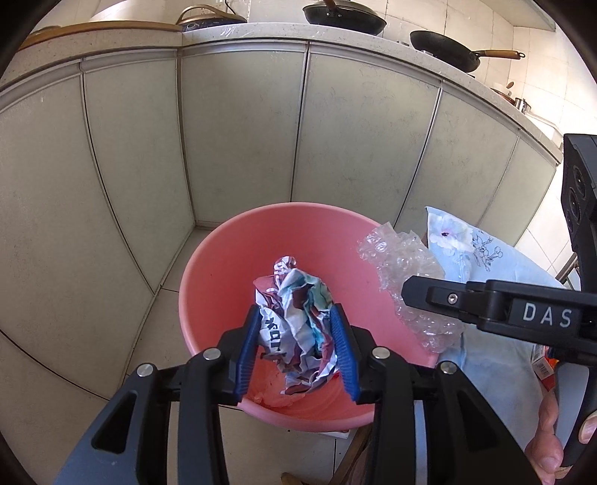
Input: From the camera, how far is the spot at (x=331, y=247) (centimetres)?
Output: That's 27.9 centimetres.
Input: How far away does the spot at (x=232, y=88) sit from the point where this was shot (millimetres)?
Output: Roughly 513 millimetres.
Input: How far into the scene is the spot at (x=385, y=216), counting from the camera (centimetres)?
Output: Around 78.7 centimetres.
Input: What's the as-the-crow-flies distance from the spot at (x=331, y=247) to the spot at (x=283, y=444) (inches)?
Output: Straight line: 19.2 inches.
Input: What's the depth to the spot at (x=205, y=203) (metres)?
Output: Its depth is about 0.805 metres.
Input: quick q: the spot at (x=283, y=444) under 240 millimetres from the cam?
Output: no
